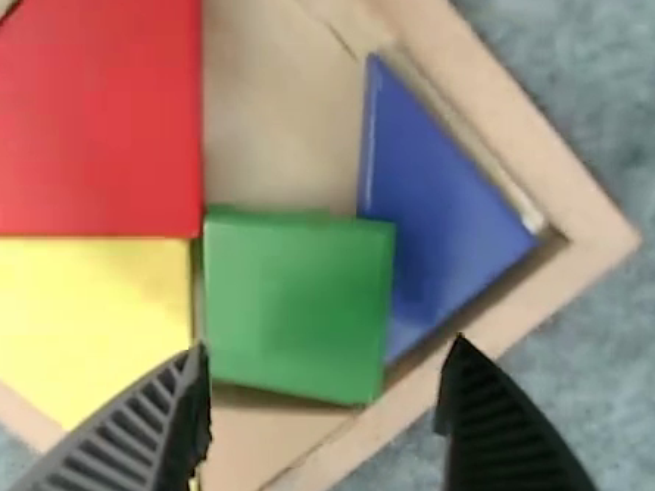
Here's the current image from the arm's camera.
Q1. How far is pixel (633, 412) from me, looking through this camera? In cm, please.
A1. 16.0 centimetres

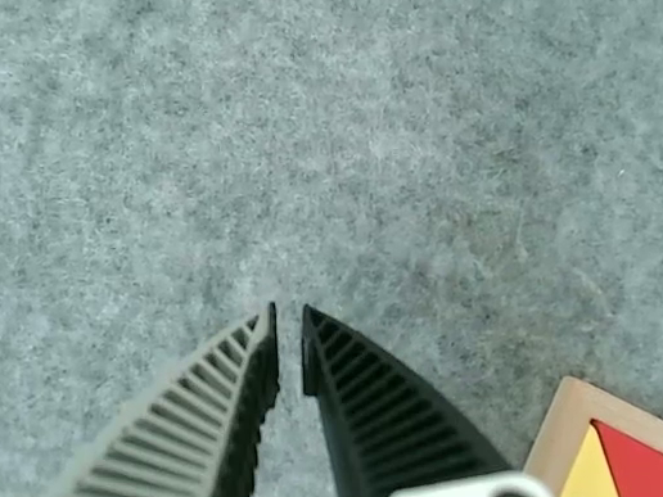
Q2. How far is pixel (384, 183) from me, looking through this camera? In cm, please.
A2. 18.5 centimetres

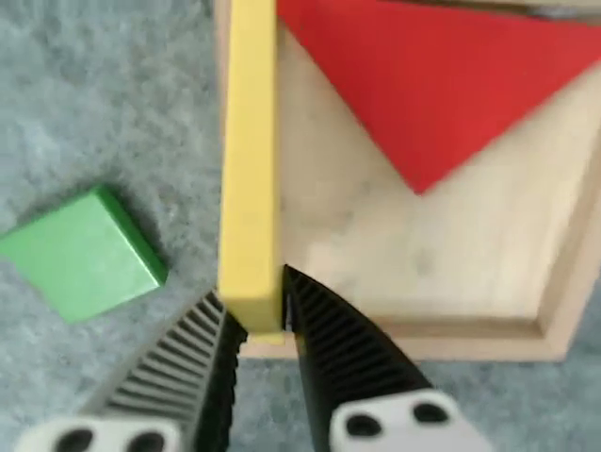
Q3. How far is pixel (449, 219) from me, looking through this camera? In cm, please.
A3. 12.7 centimetres

